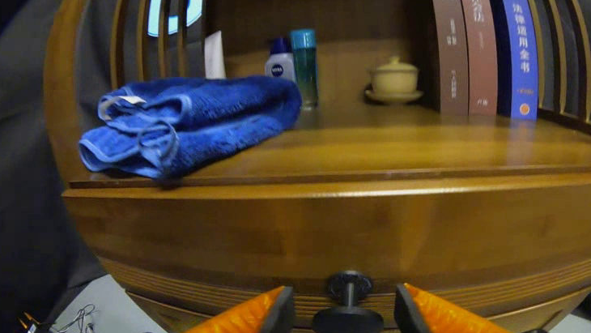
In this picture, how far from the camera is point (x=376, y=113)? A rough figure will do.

about 289 mm

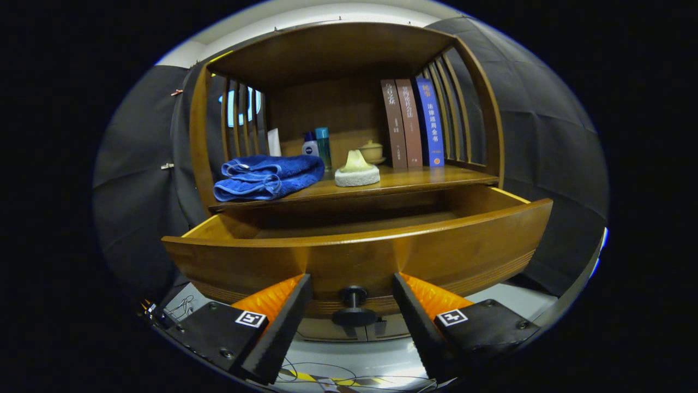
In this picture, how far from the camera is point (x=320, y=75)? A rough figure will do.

about 421 mm

